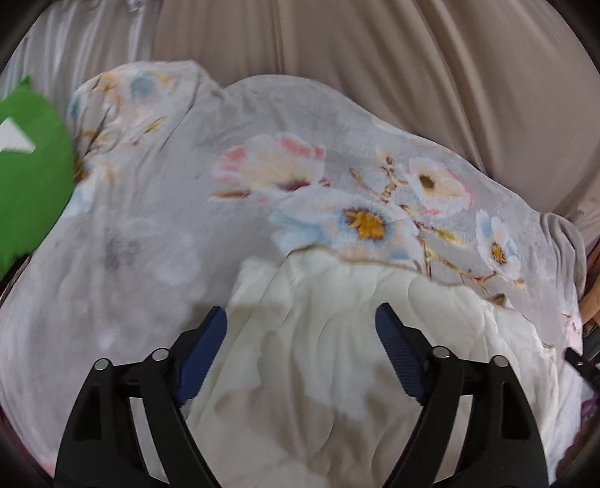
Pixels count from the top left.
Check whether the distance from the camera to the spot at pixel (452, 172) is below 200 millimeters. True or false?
false
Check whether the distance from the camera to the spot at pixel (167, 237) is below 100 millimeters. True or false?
false
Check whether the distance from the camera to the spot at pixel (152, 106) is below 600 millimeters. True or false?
true
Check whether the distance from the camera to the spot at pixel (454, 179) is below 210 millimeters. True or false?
false
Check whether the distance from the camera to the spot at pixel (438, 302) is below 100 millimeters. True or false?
false
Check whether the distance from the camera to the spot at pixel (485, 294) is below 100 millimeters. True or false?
false
